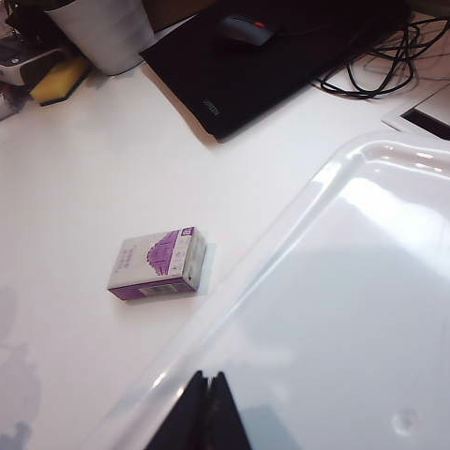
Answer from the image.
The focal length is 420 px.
- Can you tell me the distance from the gripper's fingers to the white-and-purple box at (157, 265)?
- 27cm
